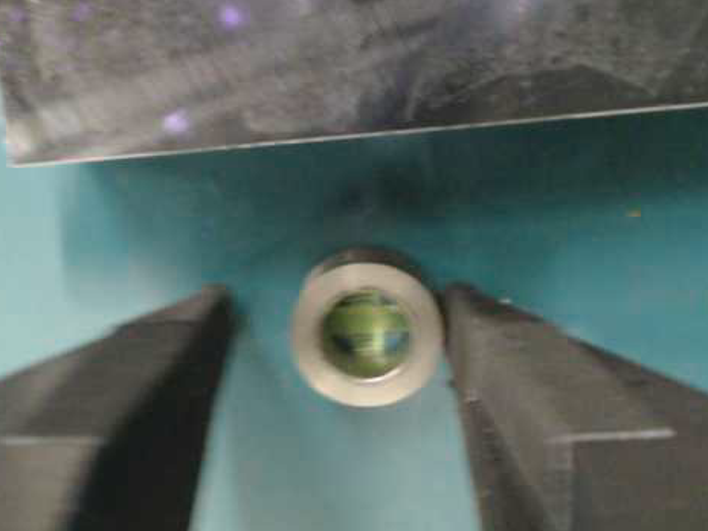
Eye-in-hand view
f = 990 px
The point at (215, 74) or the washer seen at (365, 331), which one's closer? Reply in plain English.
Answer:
Closer: the point at (215, 74)
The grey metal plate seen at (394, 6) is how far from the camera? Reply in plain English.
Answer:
Roughly 132 mm.
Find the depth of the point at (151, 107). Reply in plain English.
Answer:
137 mm or so.
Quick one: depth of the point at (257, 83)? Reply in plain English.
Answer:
Around 135 mm.
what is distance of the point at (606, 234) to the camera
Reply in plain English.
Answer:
The camera is 164 mm from the point at (606, 234).
